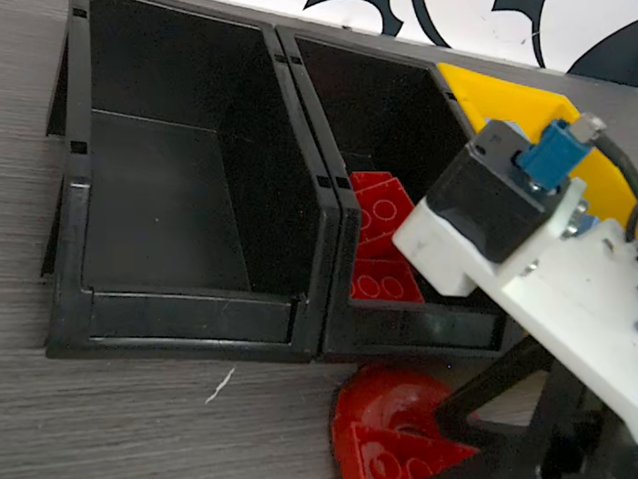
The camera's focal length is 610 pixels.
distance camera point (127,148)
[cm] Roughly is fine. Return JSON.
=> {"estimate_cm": 35}
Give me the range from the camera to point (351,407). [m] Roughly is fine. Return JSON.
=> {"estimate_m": 0.30}
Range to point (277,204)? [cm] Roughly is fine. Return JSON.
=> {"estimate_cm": 31}
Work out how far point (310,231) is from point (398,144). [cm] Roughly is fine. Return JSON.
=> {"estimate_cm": 17}
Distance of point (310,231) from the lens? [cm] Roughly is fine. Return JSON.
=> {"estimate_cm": 28}
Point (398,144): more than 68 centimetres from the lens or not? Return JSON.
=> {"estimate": false}
